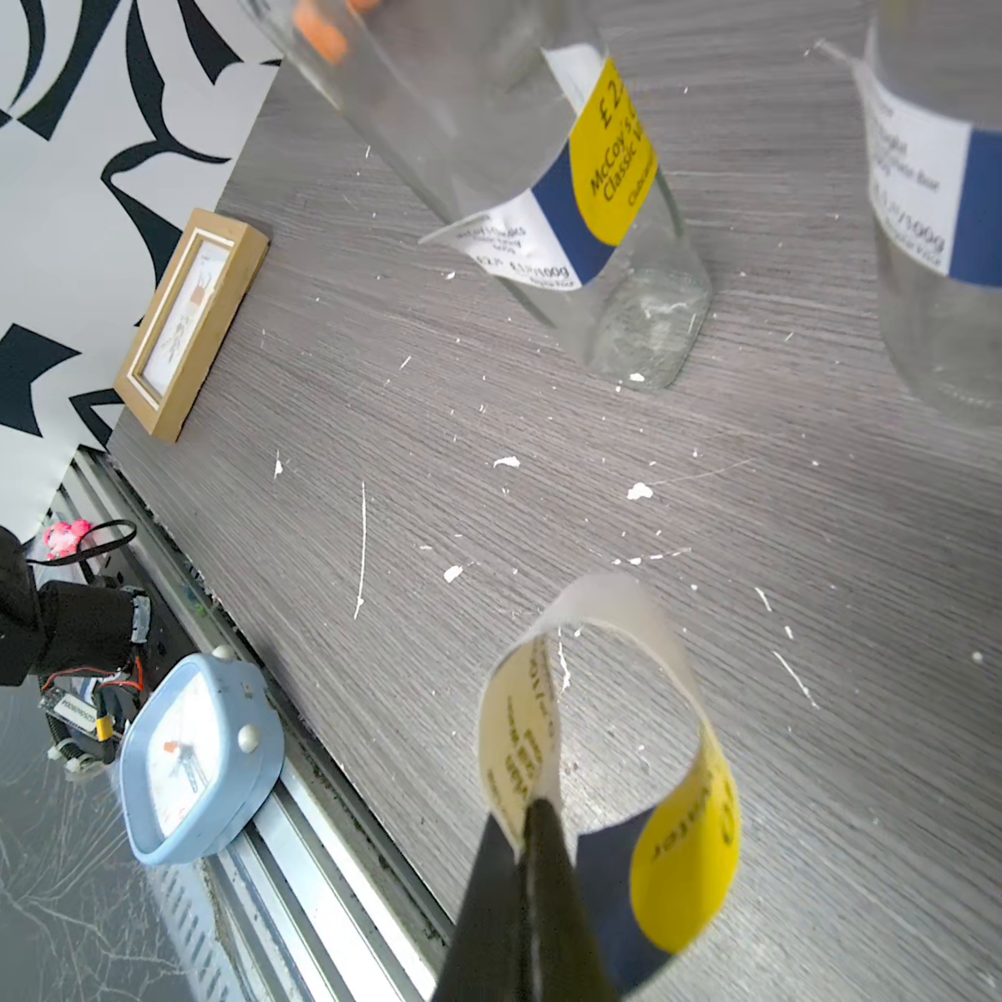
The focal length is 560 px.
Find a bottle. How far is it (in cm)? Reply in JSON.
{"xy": [483, 92], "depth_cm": 13.4}
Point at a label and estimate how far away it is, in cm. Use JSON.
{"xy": [544, 241], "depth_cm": 16.6}
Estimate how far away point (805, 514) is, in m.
0.20
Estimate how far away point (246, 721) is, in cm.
31.0
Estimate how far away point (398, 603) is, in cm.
30.3
